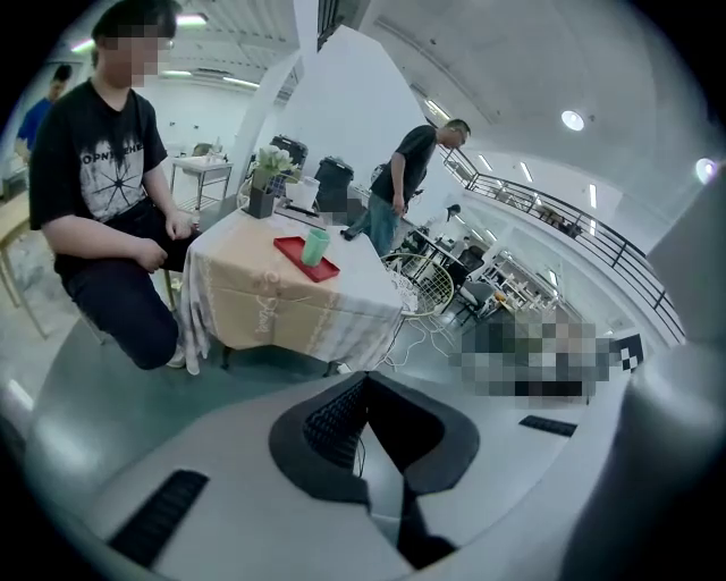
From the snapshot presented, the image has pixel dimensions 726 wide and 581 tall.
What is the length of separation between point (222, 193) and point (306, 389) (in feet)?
9.529

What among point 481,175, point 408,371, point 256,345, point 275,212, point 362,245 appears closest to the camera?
point 256,345

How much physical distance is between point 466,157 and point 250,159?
5.754 meters

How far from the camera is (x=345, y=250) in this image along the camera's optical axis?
66.8 cm

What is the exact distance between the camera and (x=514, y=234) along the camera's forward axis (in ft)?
11.648

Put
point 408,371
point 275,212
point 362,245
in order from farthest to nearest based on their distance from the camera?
point 408,371 → point 362,245 → point 275,212

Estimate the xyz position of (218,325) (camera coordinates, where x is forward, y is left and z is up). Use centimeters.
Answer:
(40.0, 41.9, -10.3)

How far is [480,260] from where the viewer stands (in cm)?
257.9

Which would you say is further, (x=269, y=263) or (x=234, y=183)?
(x=234, y=183)

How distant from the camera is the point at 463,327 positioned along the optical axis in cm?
237.7

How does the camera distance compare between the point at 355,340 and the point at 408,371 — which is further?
the point at 408,371

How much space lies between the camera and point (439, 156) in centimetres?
325.5

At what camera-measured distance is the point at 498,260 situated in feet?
12.777

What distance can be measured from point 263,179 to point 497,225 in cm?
547.9

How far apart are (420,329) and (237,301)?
173.5 cm

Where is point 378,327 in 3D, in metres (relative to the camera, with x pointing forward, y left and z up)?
(0.555, -0.047, -0.126)

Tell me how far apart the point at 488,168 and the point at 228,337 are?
6582mm

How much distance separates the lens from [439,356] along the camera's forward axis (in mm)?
1566

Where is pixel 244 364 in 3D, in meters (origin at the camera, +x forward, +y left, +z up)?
(0.702, 0.588, -0.372)

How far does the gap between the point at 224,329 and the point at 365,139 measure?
3.673 metres

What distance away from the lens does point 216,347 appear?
673 mm

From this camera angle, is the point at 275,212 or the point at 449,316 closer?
the point at 275,212

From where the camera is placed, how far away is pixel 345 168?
2345 millimetres
